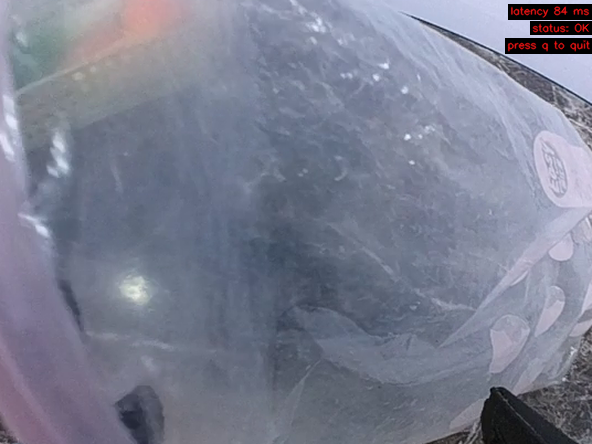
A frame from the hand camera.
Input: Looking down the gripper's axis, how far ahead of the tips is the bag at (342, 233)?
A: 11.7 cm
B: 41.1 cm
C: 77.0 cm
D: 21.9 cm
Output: D
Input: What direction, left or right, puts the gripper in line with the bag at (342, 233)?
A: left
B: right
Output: B
